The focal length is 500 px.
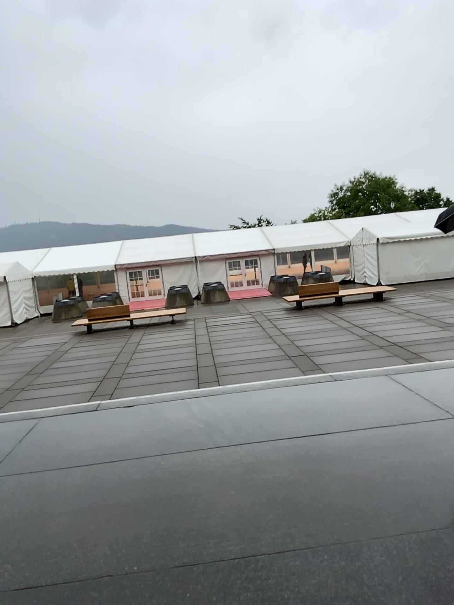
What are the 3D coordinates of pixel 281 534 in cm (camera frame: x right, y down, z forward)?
(27, 116, 250)

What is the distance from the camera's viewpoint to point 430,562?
218cm

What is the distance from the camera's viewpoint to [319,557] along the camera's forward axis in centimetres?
228

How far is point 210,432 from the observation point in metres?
3.99

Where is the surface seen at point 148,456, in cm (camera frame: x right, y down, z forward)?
(-57, 113, 365)

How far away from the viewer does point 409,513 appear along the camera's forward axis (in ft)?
8.44

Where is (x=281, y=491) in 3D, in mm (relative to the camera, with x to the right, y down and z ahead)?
(313, 1116, 2941)

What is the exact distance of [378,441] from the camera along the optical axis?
3500mm

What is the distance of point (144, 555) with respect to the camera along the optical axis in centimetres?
245

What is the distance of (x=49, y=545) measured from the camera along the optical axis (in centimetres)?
260

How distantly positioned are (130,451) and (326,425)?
1.51 meters

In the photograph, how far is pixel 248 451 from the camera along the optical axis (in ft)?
11.7

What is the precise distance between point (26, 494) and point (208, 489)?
1187mm

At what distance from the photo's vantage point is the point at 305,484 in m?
3.00
